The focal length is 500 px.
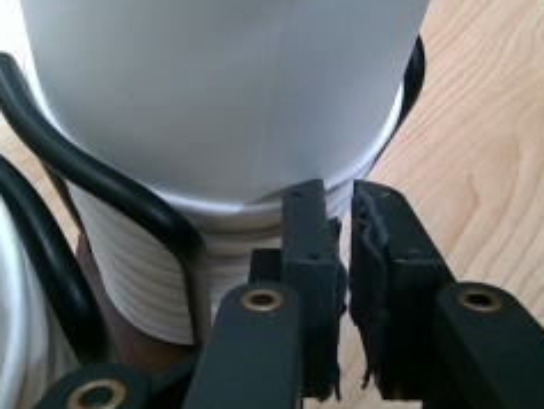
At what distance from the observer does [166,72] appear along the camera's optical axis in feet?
0.260

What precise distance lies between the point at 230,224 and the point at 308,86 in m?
0.028

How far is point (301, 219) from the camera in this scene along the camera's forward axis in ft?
0.272

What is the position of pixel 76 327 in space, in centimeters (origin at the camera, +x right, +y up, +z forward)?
(-3.3, -2.1, 8.5)

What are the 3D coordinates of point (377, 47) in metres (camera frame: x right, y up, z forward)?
(0.018, 0.027, 0.086)

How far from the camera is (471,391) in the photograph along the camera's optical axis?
60mm

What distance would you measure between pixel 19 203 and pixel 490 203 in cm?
24.3

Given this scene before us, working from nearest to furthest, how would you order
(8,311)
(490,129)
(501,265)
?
(8,311)
(501,265)
(490,129)

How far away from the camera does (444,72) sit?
0.313m

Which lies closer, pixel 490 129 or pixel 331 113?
pixel 331 113

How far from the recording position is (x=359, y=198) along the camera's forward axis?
103mm

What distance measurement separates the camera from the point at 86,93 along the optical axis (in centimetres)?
8.9

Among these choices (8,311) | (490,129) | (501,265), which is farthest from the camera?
(490,129)

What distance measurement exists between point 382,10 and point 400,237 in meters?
0.037

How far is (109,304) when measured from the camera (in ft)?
0.640

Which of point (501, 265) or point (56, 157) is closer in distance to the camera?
point (56, 157)

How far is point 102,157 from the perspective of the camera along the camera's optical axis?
9.9 centimetres

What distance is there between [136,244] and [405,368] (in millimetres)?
64

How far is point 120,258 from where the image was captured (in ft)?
0.453

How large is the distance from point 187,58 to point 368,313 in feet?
0.175

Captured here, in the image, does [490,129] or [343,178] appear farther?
[490,129]

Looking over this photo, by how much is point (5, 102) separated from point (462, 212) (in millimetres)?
224

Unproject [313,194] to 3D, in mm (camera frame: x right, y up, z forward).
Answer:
(7, 2, 88)
